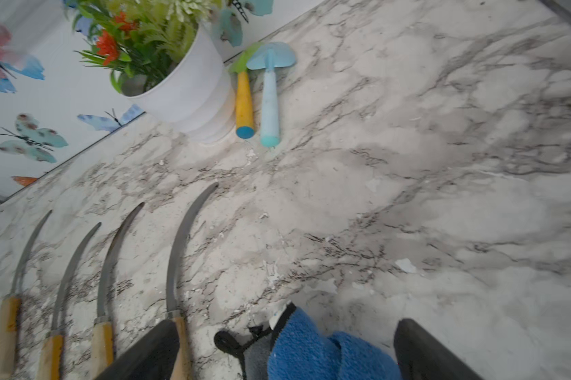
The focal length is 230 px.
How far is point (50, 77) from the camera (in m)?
0.430
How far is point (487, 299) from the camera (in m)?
0.172
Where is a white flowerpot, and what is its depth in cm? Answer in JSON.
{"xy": [190, 101], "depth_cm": 27.2}
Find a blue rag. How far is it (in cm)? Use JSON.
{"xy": [333, 372], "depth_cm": 14.6}
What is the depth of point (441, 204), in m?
0.206
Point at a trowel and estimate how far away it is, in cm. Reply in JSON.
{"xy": [238, 69], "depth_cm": 35.9}
